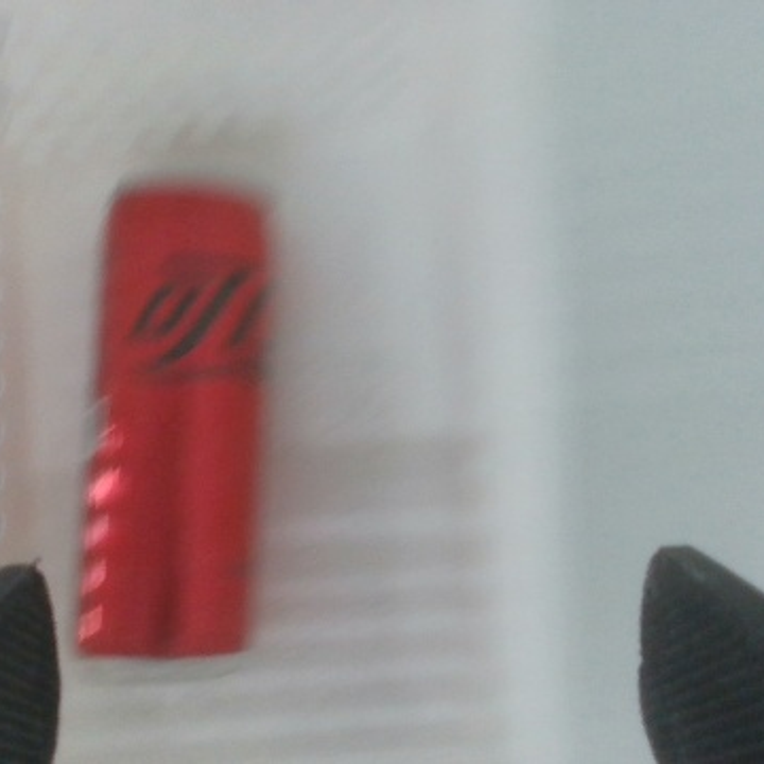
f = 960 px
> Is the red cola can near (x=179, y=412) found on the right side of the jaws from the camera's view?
No.
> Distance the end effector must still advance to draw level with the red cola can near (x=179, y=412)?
About 15.5 centimetres.
